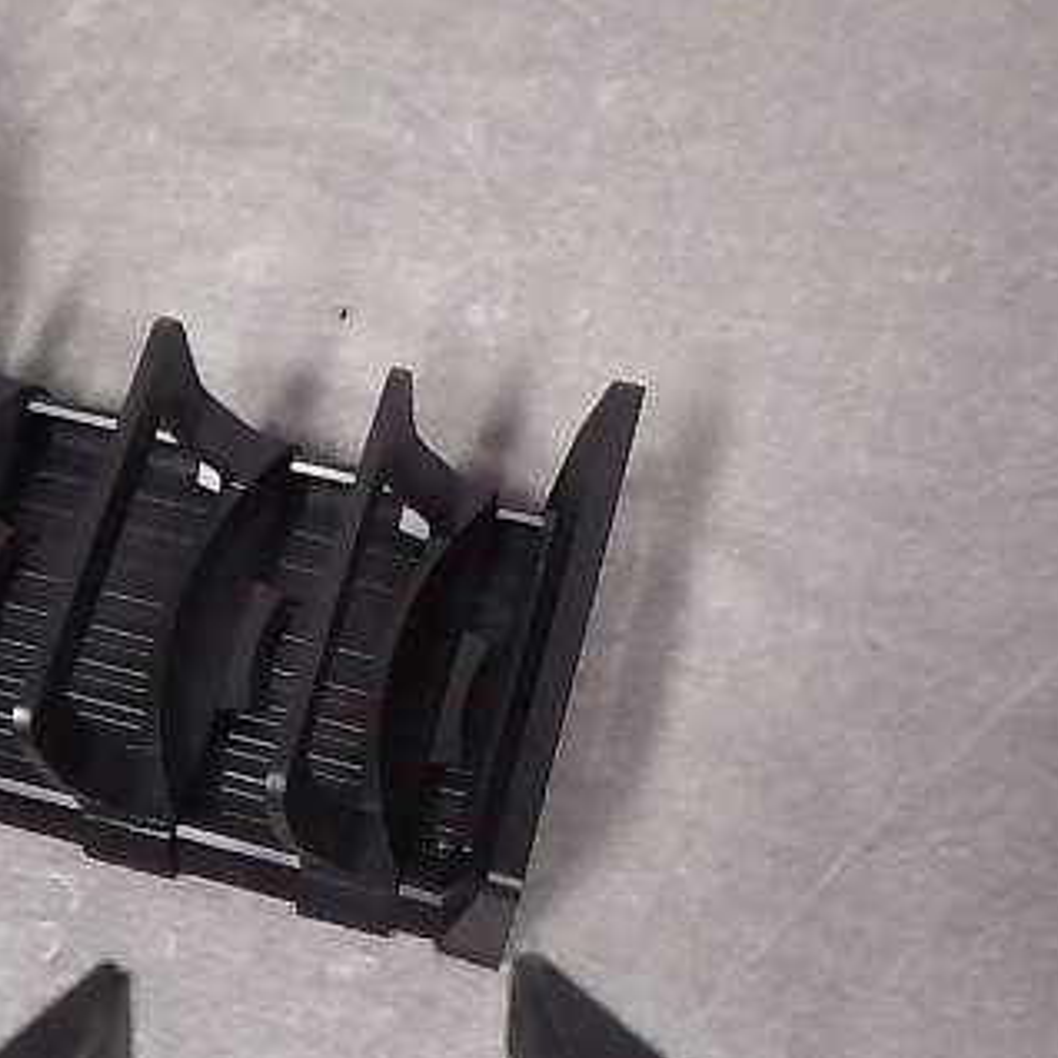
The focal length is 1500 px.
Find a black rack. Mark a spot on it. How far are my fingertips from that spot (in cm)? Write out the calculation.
Where the fingertips would meet: at (324, 1010), depth ≈ 12.3 cm
Black rack: at (164, 640), depth ≈ 35.6 cm
Forward = object depth - fingertip depth = 35.6 - 12.3 = 23.3 cm
Right of the fingertips ≈ -3.6 cm
Down from the fingertips ≈ -3.2 cm
Total distance = √(forward² + right² + down²) = √(23.3² + (-3.6)² + (-3.2)²) = 23.8 cm
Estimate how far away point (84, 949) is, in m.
0.366
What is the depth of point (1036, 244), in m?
0.426
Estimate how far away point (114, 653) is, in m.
0.377
